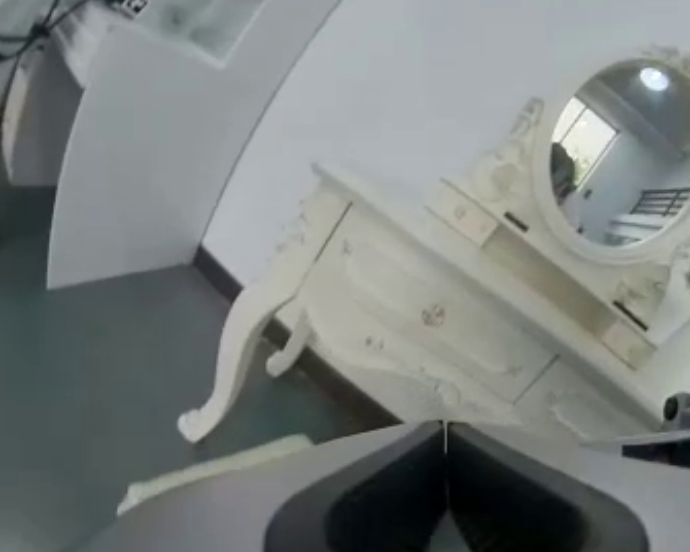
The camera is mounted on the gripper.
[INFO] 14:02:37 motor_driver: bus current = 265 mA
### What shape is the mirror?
Round or oval

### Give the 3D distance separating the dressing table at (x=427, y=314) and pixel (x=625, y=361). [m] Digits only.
0.582

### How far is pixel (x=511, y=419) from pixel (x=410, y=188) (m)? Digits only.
0.644

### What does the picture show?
A tilted view of an ornate off-white dressing table with a mirror against a pale wall, with a dark gripper at the bottom edge.

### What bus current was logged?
The logged bus current was 265 mA.

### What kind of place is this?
An indoor room, likely a bedroom

